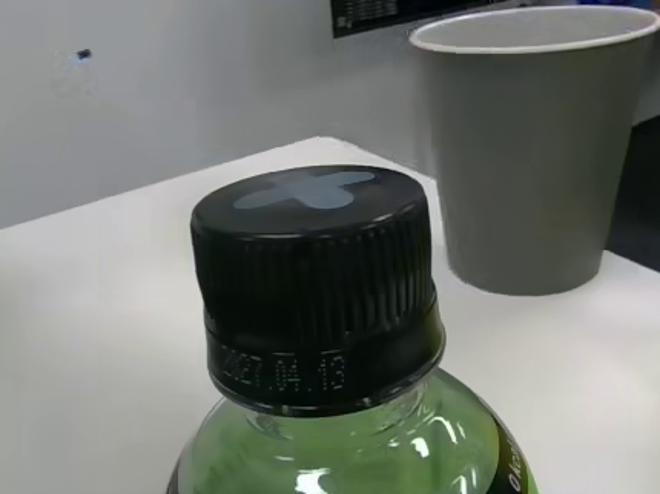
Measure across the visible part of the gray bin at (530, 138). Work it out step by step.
Real span ≈ 28.6 cm
Edges: (535, 8), (548, 291)
Apparent span = √((548 − 535)² + (291 − 8)²) = 283 px
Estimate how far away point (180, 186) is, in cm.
93.8
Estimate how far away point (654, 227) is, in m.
2.143
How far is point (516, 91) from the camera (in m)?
0.458
